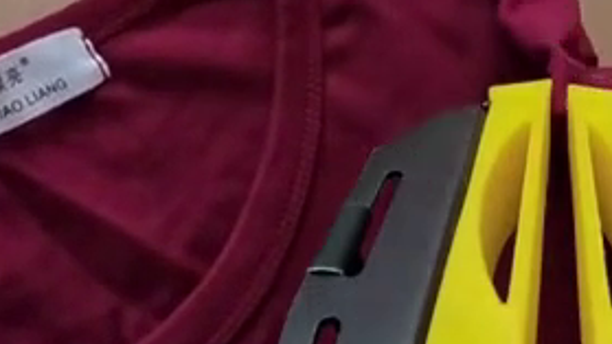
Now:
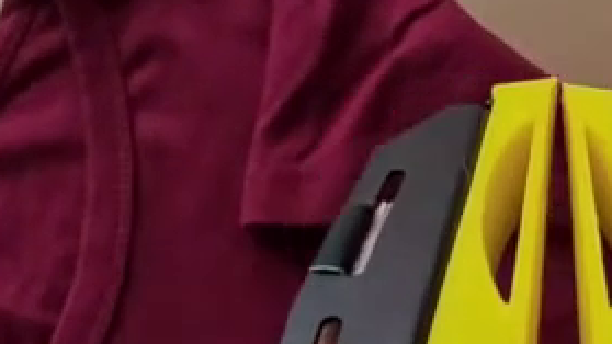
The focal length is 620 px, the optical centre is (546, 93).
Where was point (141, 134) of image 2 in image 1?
[331, 97]
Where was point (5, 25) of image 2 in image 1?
out of view
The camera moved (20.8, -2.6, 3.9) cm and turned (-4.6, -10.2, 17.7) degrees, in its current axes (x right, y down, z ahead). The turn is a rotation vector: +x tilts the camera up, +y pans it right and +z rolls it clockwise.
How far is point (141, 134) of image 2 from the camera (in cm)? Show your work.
Match in image 1: (331, 97)
Lens distortion: too large to triangulate
Estimated depth ≈ 37.2 cm
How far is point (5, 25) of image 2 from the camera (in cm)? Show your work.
Match in image 1: out of view, so can't triangulate
Estimated depth ≈ 35.2 cm
